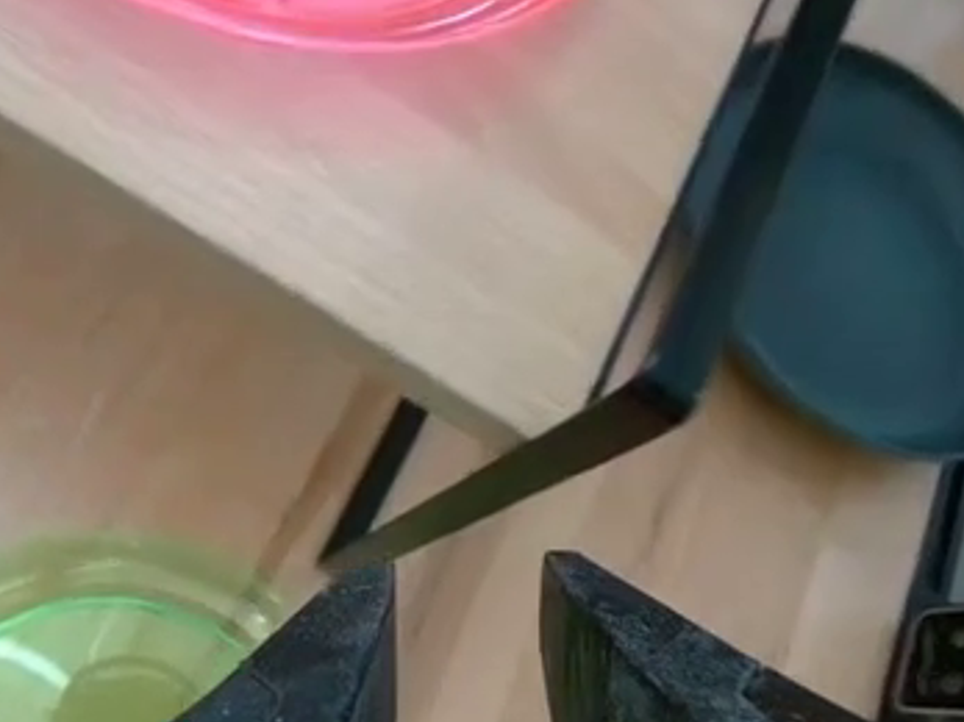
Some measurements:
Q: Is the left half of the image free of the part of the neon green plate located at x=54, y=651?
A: no
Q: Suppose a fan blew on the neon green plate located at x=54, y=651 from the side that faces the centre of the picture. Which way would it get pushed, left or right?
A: left
